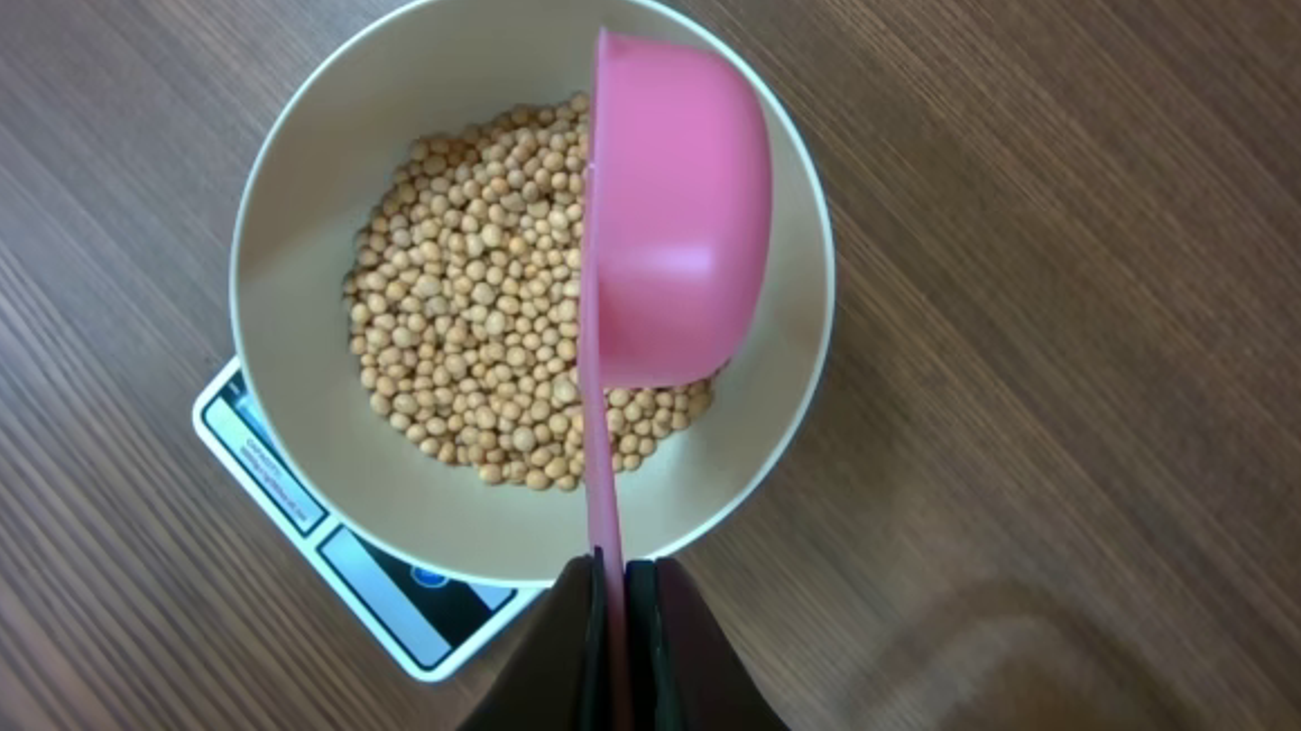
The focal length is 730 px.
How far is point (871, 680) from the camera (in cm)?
28.8
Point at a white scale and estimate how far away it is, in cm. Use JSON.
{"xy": [434, 617], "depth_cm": 28.3}
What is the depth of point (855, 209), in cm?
29.4
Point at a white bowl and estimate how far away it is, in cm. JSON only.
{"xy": [483, 48], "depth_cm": 22.1}
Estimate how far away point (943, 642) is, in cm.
28.7
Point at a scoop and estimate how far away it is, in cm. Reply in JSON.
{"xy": [683, 193], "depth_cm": 11.9}
